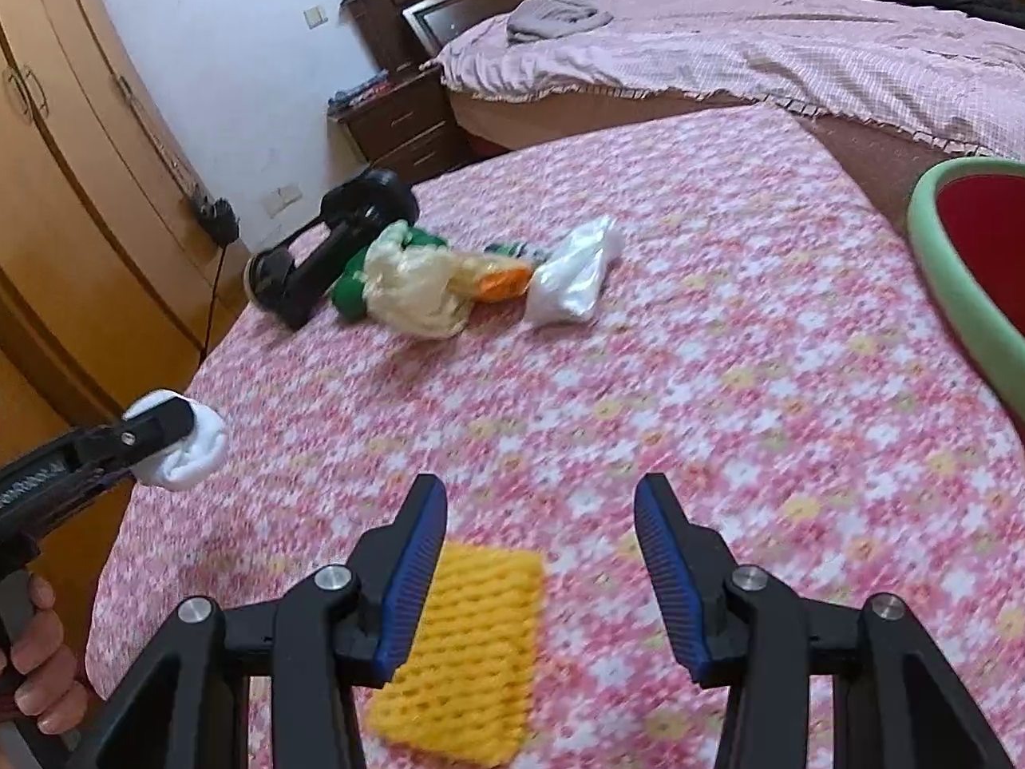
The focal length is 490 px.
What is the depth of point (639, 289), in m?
0.26
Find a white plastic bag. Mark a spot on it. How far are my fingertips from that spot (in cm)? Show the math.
Where the fingertips would meet: at (541, 496), depth ≈ 12.9 cm
White plastic bag: at (576, 278), depth ≈ 25.2 cm
Ahead = object depth − fingertip depth = 25.2 − 12.9 = 12.3 cm
Right of the fingertips ≈ 1.9 cm
Down from the fingertips ≈ -7.9 cm
Distance = √(ahead² + right² + down²) = √(12.3² + 1.9² + (-7.9)²) = 14.7 cm
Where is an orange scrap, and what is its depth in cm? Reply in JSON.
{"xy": [504, 282], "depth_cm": 26.5}
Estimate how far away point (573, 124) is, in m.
1.15
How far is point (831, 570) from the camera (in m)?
0.13
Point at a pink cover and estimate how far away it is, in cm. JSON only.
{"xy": [776, 46], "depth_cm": 66.2}
